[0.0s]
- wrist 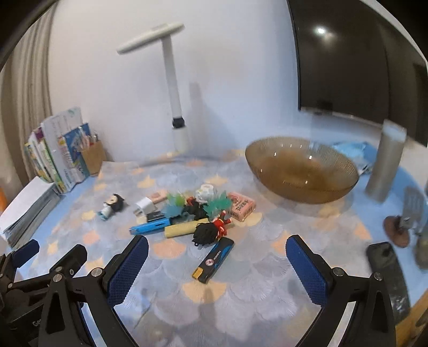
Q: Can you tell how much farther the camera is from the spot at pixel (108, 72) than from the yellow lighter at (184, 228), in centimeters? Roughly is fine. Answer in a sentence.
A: With the yellow lighter at (184, 228) set to zero depth, the spot at pixel (108, 72) sits at 12 cm.
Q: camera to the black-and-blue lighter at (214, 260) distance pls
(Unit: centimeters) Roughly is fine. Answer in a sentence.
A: The black-and-blue lighter at (214, 260) has a depth from the camera of 22 cm.
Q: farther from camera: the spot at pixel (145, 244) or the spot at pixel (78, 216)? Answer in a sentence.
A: Comparing the spot at pixel (145, 244) with the spot at pixel (78, 216), the object at greater depth is the spot at pixel (78, 216).
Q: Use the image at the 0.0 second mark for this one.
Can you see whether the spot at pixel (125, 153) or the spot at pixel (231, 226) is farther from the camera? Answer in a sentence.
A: Comparing the spot at pixel (125, 153) with the spot at pixel (231, 226), the object at greater depth is the spot at pixel (125, 153).
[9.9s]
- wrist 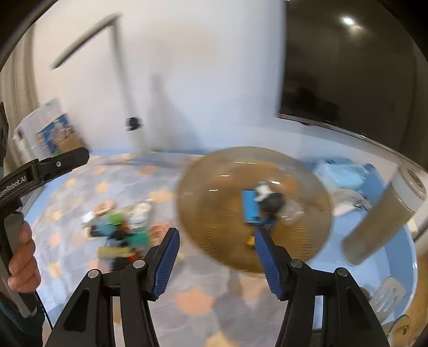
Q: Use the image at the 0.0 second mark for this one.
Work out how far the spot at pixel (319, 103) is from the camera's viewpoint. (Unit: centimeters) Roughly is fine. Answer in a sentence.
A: The distance between the lens and the spot at pixel (319, 103) is 34 cm.
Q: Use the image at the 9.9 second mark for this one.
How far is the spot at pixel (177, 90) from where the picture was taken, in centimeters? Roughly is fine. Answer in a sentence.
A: From where the picture was taken, the spot at pixel (177, 90) is about 36 cm away.
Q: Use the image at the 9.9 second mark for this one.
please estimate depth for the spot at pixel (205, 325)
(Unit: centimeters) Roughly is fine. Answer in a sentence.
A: The depth of the spot at pixel (205, 325) is 17 cm.
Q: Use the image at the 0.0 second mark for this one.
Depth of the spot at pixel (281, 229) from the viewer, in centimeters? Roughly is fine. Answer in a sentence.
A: In camera coordinates, the spot at pixel (281, 229) has a depth of 26 cm.
